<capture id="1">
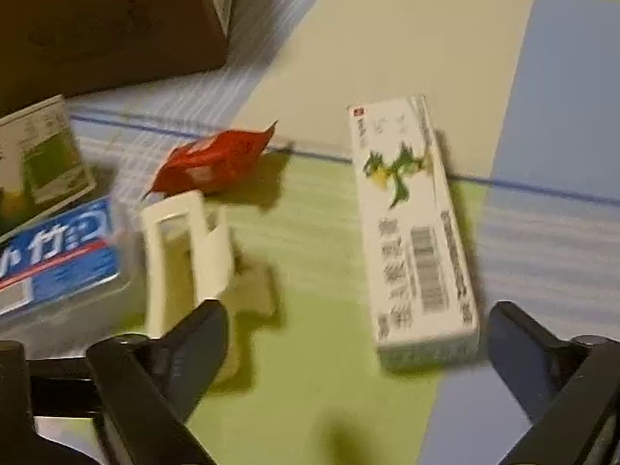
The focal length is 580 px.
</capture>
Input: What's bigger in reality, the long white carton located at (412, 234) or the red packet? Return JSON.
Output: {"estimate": "long white carton"}
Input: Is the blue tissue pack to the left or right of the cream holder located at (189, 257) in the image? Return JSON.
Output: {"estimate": "left"}
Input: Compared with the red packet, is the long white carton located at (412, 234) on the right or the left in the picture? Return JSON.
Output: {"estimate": "right"}
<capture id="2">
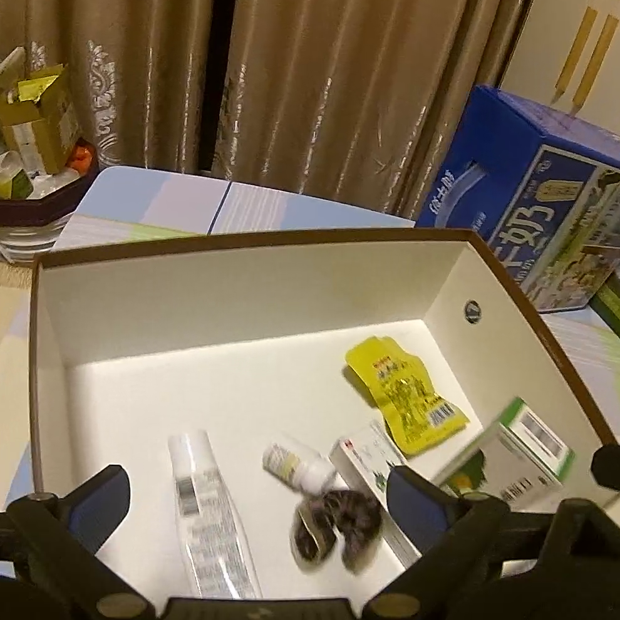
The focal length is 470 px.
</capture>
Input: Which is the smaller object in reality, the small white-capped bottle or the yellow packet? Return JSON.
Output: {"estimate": "small white-capped bottle"}
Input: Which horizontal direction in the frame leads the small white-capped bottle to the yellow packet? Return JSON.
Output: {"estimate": "right"}
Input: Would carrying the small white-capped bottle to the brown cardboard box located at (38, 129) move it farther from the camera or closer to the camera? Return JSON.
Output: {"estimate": "farther"}
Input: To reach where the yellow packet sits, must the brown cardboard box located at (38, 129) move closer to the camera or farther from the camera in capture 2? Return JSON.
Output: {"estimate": "closer"}
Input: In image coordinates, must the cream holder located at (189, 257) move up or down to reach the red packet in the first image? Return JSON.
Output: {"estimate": "up"}
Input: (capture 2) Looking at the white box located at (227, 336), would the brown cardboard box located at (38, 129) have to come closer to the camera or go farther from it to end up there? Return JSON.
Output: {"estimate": "closer"}
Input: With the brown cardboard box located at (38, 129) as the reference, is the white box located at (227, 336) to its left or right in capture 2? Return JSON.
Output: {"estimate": "right"}
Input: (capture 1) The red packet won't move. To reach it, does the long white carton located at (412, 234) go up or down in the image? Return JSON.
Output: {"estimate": "up"}
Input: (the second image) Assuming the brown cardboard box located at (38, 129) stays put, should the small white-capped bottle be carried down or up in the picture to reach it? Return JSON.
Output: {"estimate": "up"}
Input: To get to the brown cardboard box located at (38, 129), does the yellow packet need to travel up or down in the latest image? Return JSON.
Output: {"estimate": "up"}
